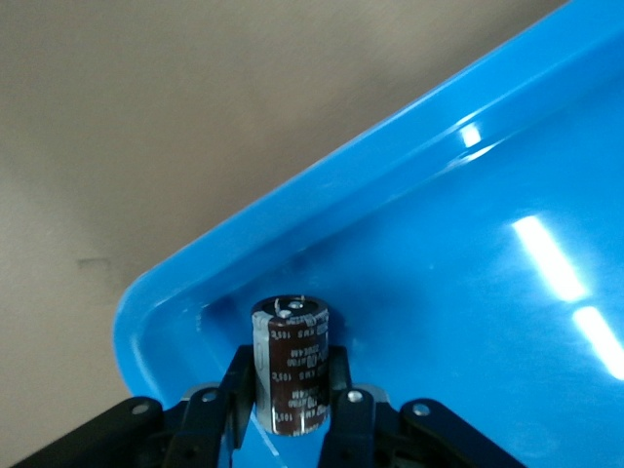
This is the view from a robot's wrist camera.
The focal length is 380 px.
Query: dist the spot at pixel <250, 444> to the dark brown capacitor at <290, 350>?
Result: 2.8 inches
Query: Can you tell me which is farther away, the dark brown capacitor at <290, 350> or the spot at pixel <187, 91>?
Result: the spot at pixel <187, 91>
Query: What's the distance from my viewpoint to the spot at pixel <232, 349>?
Result: 6.8 inches
Query: Guess how far the spot at pixel <315, 320> is from the lens.
Result: 5.4 inches
